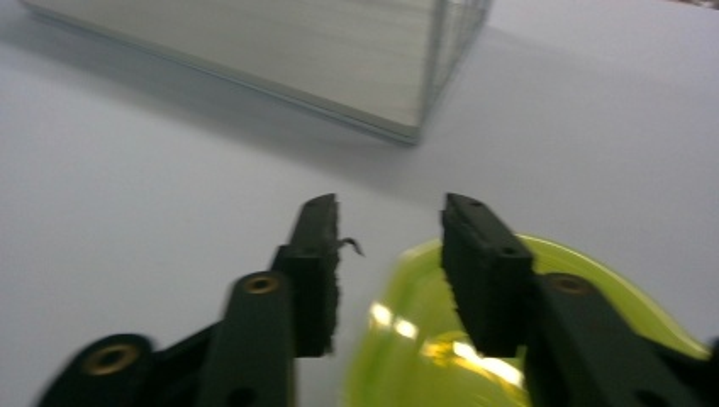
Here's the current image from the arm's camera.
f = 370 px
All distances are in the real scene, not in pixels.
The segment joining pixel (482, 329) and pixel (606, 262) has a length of 16 centimeters.
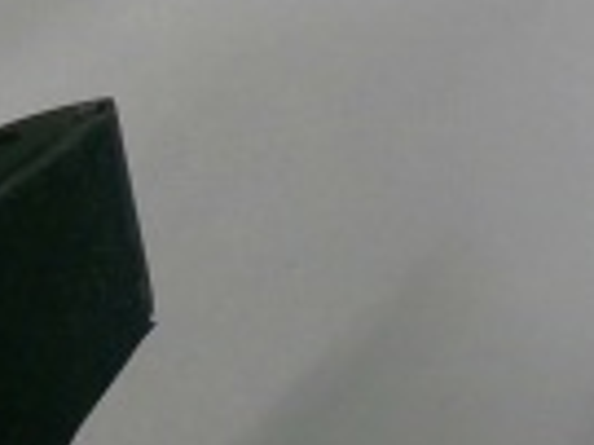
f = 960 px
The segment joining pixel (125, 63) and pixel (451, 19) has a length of 5 centimeters.
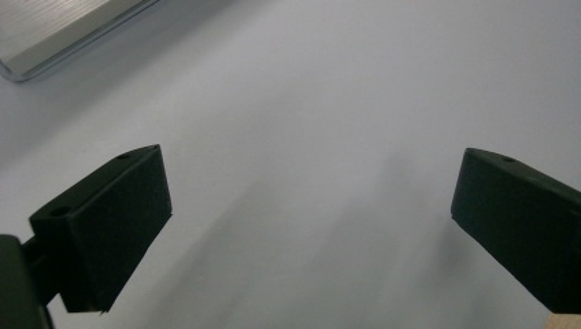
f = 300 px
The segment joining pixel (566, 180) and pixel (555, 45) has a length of 8 centimeters.
